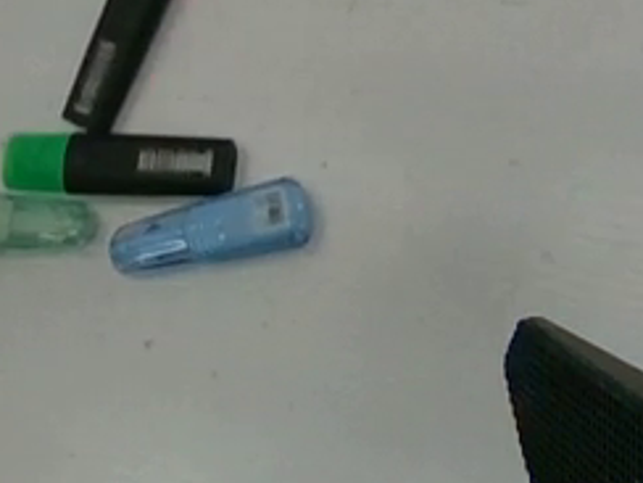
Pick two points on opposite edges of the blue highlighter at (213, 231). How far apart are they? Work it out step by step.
Actual span ≈ 8.7 cm
Endpoints: (110, 258), (312, 207)
Span in the image = √((312 − 110)² + (258 − 207)²) = 208 px
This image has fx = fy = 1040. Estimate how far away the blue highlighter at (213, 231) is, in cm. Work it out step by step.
Depth = focal length × actual span ÷ span in the image = 1040 × 8.7 ÷ 208 = 43.5 cm
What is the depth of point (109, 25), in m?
0.45
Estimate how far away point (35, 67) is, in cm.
47.9
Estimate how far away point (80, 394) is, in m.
0.43
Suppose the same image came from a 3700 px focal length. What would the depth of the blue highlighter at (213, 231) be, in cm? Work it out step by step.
Depth = focal length × actual span ÷ span in the image = 3700 × 8.7 ÷ 208 = 154.8 cm
